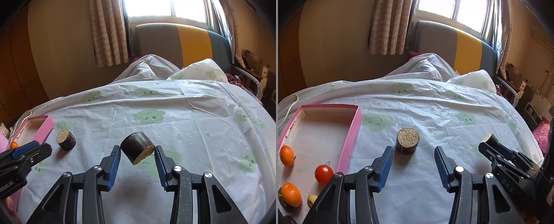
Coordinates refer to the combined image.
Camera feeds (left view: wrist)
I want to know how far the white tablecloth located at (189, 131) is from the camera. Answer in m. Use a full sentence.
The distance from the camera to the white tablecloth located at (189, 131) is 0.172 m.

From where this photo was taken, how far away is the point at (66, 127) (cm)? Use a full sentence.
The camera sees the point at (66, 127) at a depth of 21.8 cm.

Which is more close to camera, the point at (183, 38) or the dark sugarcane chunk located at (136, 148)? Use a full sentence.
Of the point at (183, 38) and the dark sugarcane chunk located at (136, 148), the shallower in depth is the dark sugarcane chunk located at (136, 148).

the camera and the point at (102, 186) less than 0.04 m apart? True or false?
false

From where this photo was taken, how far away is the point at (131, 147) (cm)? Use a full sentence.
The range from the camera to the point at (131, 147) is 10.6 cm.

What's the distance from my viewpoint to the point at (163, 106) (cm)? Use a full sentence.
From the lens, the point at (163, 106) is about 23.1 cm away.

